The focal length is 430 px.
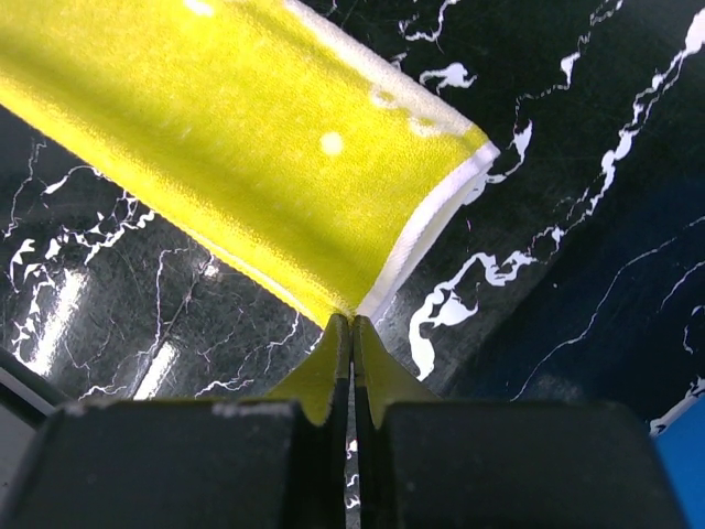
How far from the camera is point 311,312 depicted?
0.162 meters

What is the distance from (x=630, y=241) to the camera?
0.190 m

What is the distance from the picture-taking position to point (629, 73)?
6.89 inches

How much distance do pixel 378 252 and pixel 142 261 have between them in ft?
0.489

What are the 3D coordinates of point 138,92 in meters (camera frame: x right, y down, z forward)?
(-0.097, -0.078, 0.189)

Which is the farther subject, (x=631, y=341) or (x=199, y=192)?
(x=631, y=341)

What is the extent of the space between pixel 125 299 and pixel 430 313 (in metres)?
0.178

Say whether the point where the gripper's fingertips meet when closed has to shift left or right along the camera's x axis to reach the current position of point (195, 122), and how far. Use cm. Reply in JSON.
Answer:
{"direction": "left", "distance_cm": 6.9}

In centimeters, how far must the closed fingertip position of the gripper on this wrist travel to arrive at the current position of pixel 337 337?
3.0

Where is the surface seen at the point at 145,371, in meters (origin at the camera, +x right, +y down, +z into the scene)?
(-0.130, 0.063, 0.263)

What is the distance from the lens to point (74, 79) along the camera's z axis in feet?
0.618

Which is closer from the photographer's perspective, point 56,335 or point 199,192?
point 199,192

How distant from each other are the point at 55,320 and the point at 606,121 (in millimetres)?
322

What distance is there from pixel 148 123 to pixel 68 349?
17.1 cm

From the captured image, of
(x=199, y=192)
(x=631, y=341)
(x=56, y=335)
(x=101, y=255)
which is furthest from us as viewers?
(x=56, y=335)

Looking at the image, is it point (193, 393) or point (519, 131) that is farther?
point (193, 393)

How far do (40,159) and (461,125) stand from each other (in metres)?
0.233

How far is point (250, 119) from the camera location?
18.5 cm

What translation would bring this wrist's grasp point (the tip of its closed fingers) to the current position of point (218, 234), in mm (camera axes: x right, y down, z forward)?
(-52, -33, 20)

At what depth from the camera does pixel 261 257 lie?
164 millimetres

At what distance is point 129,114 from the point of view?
0.186m

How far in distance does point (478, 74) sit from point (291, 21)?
0.083m

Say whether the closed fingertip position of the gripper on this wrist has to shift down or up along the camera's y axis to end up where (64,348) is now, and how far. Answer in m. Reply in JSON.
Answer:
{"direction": "down", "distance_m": 0.031}

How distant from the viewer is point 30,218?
9.99 inches

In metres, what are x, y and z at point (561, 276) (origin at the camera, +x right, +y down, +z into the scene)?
(0.095, 0.003, 0.199)

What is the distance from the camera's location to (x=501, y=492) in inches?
1.18

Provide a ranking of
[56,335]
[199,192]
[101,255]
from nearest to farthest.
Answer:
[199,192] < [101,255] < [56,335]
